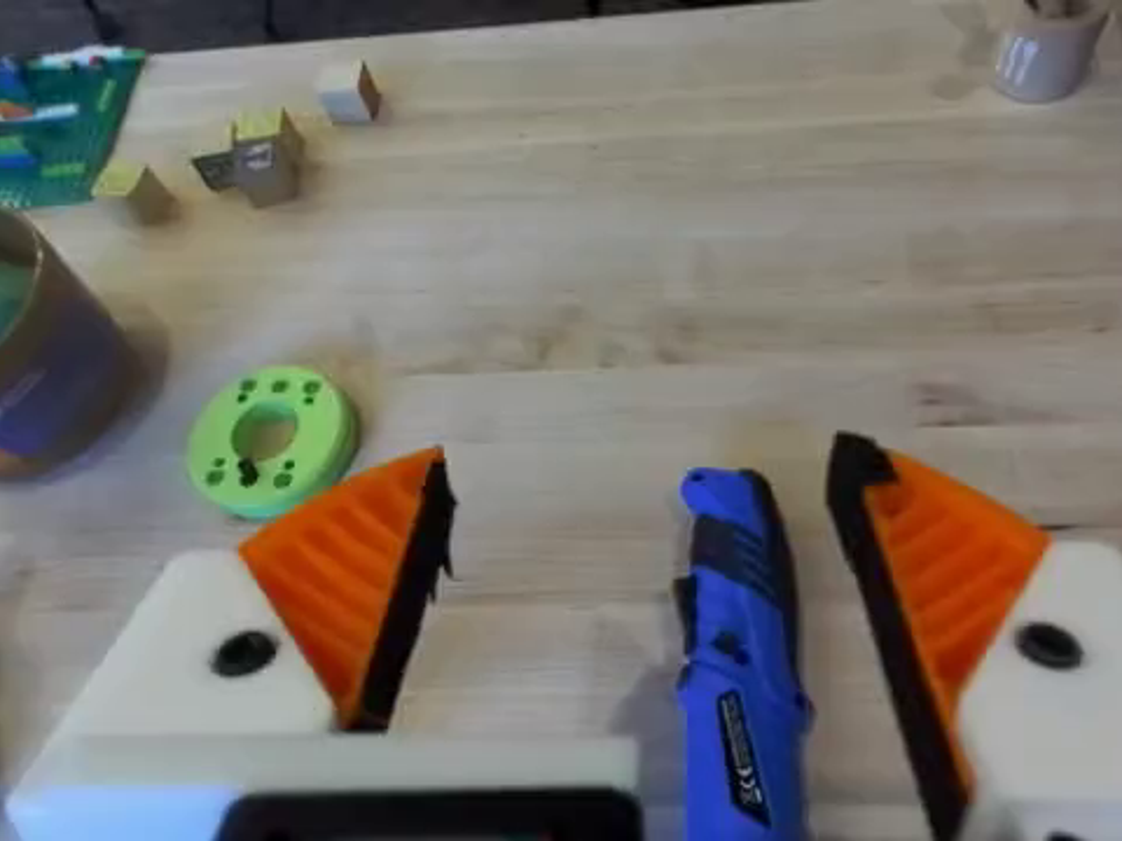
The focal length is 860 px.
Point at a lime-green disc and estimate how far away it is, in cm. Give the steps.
Pixel: (267, 438)
Endpoints: (195, 482), (348, 395)
Apparent size = sqrt((348 - 195)^2 + (482 - 395)^2) = 176 px
Physical size: about 9.2 cm
Depth = focal length * physical size / apparent size = 860 * 9.2 / 176 = 45.0 cm
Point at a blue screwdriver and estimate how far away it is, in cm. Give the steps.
Pixel: (735, 631)
Endpoints: (686, 654), (795, 654)
Apparent size = 795 - 686 = 109 px
Physical size: about 4.8 cm
Depth = focal length * physical size / apparent size = 860 * 4.8 / 109 = 37.9 cm
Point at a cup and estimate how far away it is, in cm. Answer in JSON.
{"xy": [1039, 50], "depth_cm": 53.0}
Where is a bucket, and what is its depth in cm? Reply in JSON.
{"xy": [5, 377], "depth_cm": 42.4}
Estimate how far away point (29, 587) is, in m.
0.46
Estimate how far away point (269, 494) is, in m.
0.45
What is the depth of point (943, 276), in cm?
49.9
